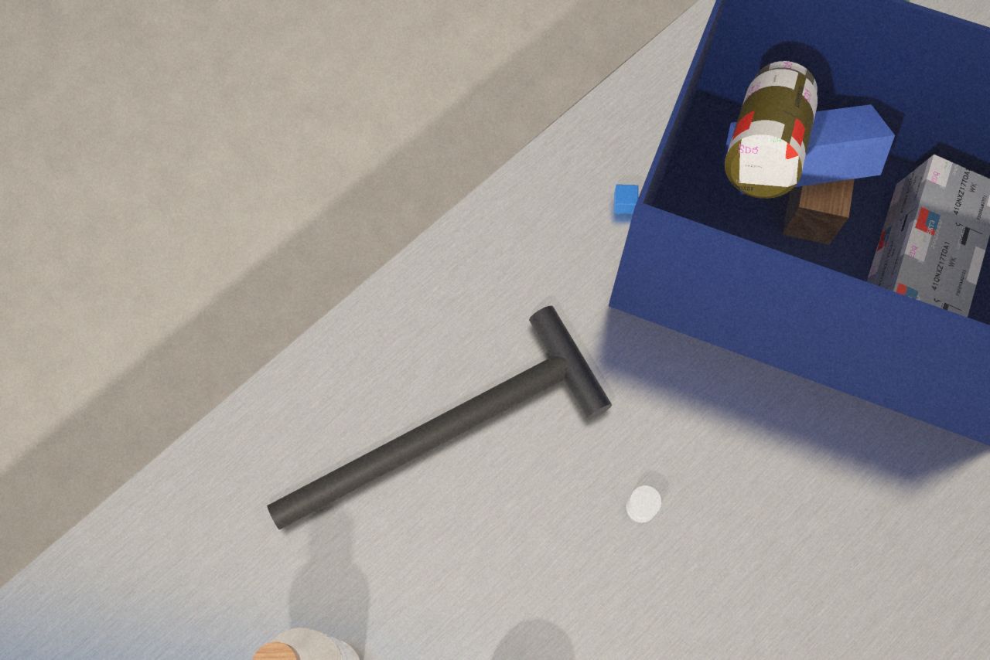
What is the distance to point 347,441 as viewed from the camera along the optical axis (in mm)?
991

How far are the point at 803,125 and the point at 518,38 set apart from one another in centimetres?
112.7

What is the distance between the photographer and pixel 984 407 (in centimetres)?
91.5

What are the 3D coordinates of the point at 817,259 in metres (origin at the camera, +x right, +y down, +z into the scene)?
(0.315, -0.069, 1.046)

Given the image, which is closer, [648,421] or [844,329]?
[844,329]

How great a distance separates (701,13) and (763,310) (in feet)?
1.308

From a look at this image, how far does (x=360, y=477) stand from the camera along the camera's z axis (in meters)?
0.956

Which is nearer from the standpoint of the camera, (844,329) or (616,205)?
(844,329)

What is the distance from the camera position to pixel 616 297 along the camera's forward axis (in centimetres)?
100.7

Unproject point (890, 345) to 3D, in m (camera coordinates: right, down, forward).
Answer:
(0.323, 0.012, 0.875)

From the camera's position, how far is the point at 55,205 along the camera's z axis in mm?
1820

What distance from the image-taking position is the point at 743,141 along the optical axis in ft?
2.810

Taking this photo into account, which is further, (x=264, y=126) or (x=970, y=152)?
(x=264, y=126)

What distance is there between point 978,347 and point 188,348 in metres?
1.259

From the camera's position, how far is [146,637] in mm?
934

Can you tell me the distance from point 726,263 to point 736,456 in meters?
0.217

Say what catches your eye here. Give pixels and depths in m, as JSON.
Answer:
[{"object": "cylinder", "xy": [643, 504], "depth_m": 0.937}, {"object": "block", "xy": [626, 199], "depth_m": 1.047}]

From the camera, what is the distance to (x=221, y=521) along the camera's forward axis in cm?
96.7
